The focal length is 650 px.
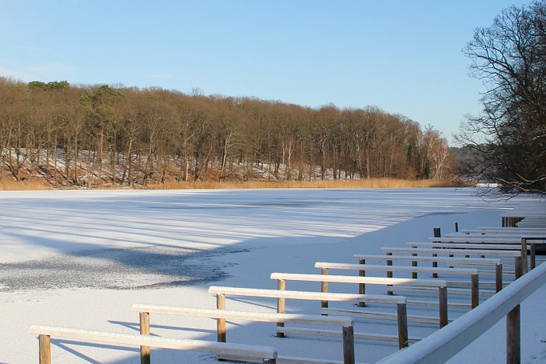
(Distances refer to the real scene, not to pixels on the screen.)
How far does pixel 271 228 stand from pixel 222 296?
14.5 m

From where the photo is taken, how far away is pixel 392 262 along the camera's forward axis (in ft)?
39.1

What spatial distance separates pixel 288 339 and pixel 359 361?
1.21 metres

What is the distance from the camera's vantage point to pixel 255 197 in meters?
48.5

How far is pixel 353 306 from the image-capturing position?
9670mm

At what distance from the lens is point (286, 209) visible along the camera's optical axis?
33.0 m

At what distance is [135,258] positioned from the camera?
14.6 m

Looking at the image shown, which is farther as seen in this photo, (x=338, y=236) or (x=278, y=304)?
(x=338, y=236)

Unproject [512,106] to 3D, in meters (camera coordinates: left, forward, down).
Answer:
(-10.49, 29.49, -3.31)

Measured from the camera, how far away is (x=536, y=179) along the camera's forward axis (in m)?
27.5

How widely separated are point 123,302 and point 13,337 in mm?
2226

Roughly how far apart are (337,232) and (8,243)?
32.3ft

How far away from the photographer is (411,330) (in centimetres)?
829

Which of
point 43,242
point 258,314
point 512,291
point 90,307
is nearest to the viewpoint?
point 512,291

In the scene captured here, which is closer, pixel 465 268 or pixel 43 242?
pixel 465 268

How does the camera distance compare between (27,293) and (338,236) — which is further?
(338,236)

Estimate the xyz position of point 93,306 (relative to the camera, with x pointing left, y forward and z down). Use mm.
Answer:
(2554, 9110, 1779)

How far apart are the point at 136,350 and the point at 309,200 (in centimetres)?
3607

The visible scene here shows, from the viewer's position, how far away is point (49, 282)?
11096mm

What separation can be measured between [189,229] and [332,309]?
42.2 ft

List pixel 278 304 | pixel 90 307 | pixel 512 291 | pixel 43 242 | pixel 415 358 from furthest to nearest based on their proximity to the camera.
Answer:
pixel 43 242
pixel 90 307
pixel 278 304
pixel 512 291
pixel 415 358

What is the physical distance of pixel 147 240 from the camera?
18021 millimetres

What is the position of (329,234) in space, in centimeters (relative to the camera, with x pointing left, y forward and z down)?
(-170, 1989, 160)
